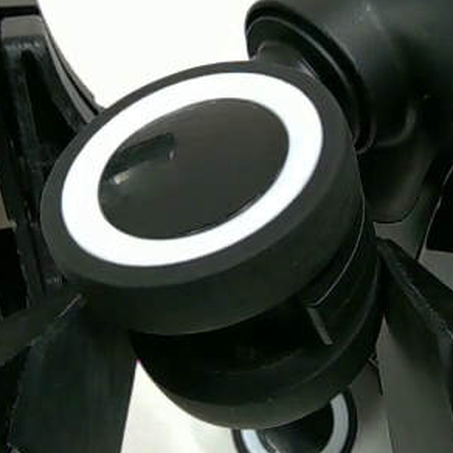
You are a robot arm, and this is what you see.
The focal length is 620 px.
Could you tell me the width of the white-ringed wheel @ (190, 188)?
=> Approximately 4.9 cm.
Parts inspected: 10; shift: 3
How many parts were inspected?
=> 10 parts
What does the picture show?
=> A close-up of a round black wheel-like part with a white ring on its face, with black gripper fingers on either side.
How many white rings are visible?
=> Two white rings are visible, one of them only partly.
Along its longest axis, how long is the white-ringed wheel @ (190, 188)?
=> Around 7.4 cm, longest side.
